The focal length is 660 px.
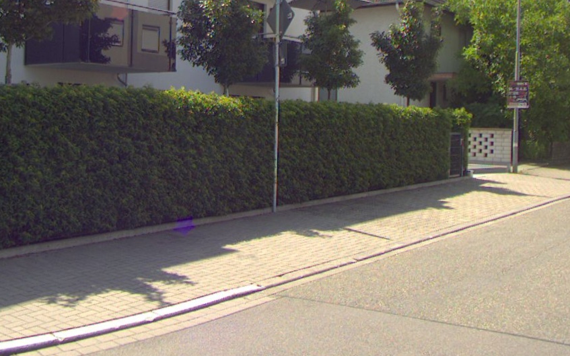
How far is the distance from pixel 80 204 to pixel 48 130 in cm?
107

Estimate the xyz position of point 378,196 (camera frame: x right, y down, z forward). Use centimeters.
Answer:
(182, 33, 1416)

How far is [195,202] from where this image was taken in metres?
10.1

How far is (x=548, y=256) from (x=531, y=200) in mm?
7032

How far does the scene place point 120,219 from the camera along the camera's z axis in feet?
29.3

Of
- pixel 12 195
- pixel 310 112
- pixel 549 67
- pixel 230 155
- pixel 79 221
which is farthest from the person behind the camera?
pixel 549 67

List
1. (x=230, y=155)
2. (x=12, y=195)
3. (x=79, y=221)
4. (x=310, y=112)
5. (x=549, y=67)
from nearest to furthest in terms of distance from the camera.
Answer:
(x=12, y=195) → (x=79, y=221) → (x=230, y=155) → (x=310, y=112) → (x=549, y=67)

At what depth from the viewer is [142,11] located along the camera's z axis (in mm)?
13483

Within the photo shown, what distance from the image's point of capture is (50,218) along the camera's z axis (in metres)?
7.76

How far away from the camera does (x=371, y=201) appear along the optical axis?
521 inches

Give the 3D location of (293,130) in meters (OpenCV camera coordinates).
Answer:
(0.13, -0.85, 12.58)

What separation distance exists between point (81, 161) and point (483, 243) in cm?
534

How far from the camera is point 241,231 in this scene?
945 cm

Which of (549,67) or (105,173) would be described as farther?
(549,67)

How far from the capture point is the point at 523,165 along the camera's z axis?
24042 millimetres

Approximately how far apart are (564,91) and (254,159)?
19.6 m

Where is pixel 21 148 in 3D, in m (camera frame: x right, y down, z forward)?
(-3.08, -0.31, 7.41)

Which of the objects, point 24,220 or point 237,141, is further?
point 237,141

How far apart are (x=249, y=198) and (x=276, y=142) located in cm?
123

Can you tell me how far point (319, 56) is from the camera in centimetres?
1549

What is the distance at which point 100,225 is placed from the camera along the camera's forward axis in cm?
883

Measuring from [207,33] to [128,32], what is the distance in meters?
2.15
